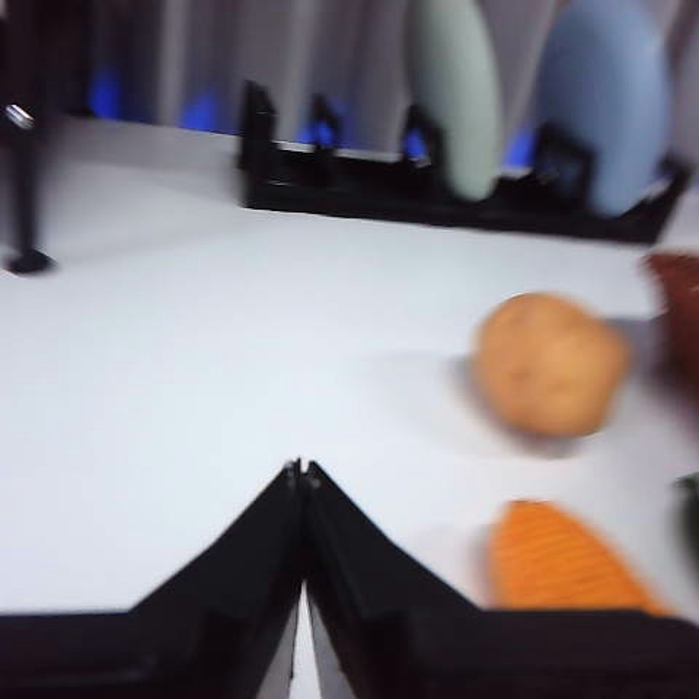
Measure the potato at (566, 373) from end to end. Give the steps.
Actual size ≈ 7.4 cm
Opposite edges: (478, 337), (615, 394)
Size in pixels = √((615 - 478)² + (394 - 337)²) = 148 px
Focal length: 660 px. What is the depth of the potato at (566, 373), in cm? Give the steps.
Depth = focal length × actual size / size in pixels = 660 × 7.4 / 148 = 33.0 cm
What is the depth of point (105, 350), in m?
0.350
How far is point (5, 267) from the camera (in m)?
0.401
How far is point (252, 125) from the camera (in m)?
0.532
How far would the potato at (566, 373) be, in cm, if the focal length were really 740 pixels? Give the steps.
Depth = focal length × actual size / size in pixels = 740 × 7.4 / 148 = 37.0 cm
